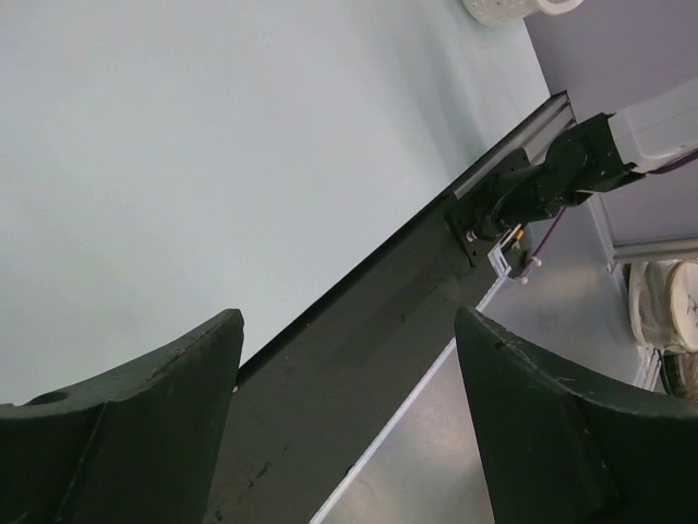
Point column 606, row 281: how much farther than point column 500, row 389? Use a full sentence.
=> The depth offset of point column 606, row 281 relative to point column 500, row 389 is 61 centimeters.
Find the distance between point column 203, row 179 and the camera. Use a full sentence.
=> The photo places point column 203, row 179 at a depth of 30 centimeters.
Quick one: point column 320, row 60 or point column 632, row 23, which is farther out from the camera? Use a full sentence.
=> Of point column 632, row 23 and point column 320, row 60, the more remote from the camera is point column 632, row 23.
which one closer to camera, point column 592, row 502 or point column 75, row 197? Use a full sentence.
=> Between point column 592, row 502 and point column 75, row 197, the lens is nearest to point column 592, row 502.
